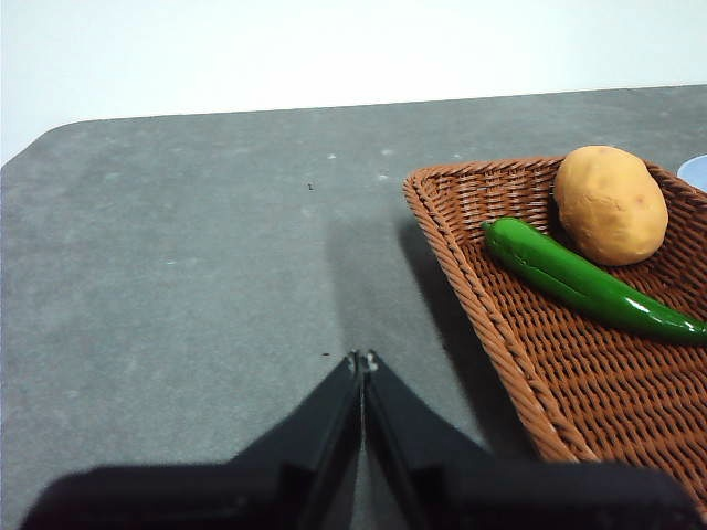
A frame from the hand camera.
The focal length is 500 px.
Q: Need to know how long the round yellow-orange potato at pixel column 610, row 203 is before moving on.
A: 3.6 inches
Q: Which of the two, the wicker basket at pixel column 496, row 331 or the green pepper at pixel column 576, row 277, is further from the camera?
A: The green pepper
